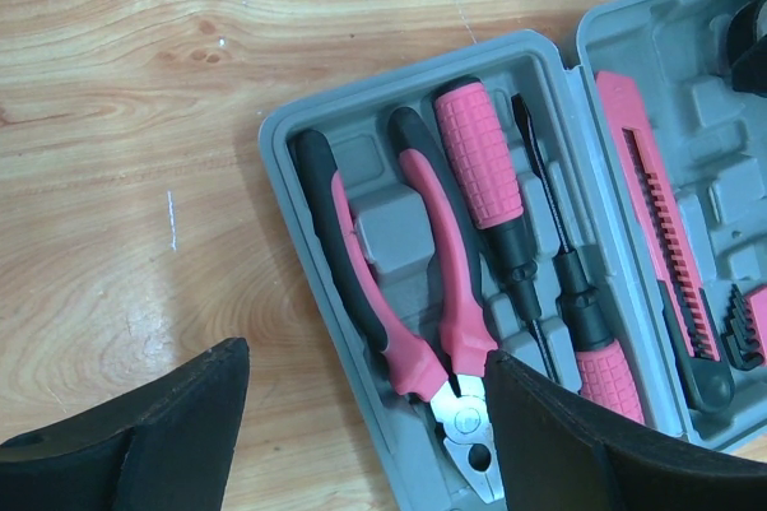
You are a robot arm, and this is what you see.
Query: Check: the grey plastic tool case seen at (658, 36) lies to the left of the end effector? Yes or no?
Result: no
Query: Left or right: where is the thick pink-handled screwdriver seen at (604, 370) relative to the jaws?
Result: right
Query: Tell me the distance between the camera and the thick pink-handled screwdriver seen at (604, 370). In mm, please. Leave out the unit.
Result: 206
